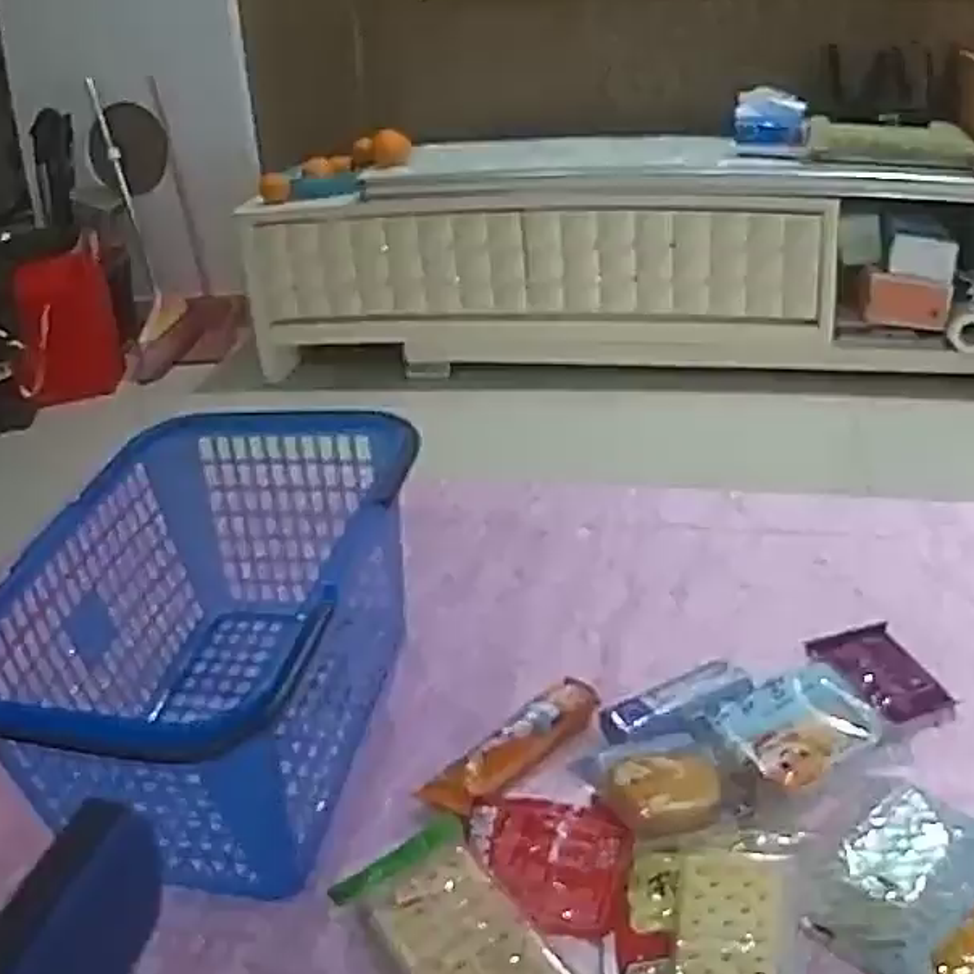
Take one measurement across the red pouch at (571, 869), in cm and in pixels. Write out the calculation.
Actual size ≈ 6.4 cm
Edges: (480, 856), (625, 878)
Apparent size = √((625 - 480)² + (878 - 856)²) = 147 px
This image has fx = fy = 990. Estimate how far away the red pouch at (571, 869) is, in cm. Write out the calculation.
Depth = focal length × actual size / apparent size = 990 × 6.4 / 147 = 43.1 cm
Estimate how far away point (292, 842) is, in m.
0.400
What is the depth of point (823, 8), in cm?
171.5
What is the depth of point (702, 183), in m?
1.622
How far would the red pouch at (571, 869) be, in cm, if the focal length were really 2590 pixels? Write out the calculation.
Depth = focal length × actual size / apparent size = 2590 × 6.4 / 147 = 112.8 cm
